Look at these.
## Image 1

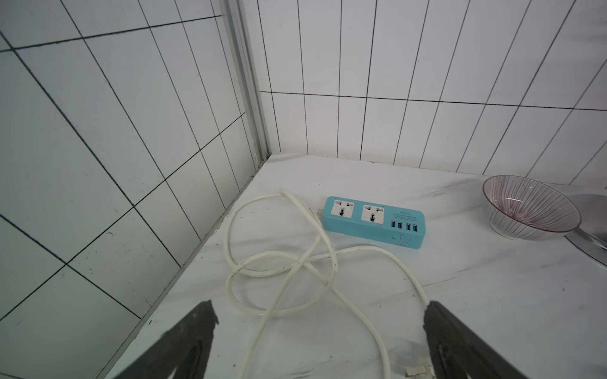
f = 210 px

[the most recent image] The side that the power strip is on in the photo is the right.
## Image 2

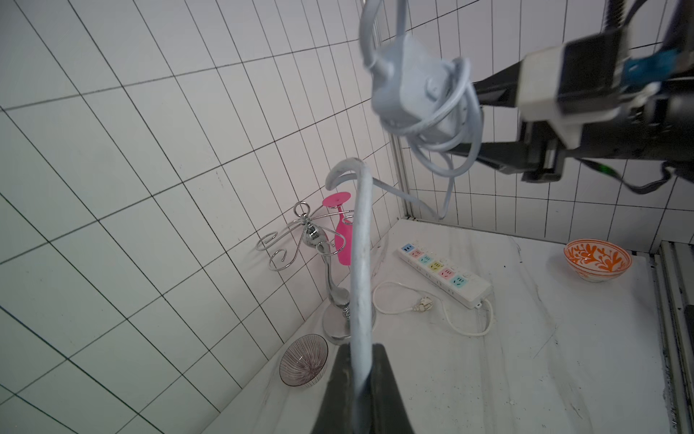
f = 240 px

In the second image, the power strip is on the right.
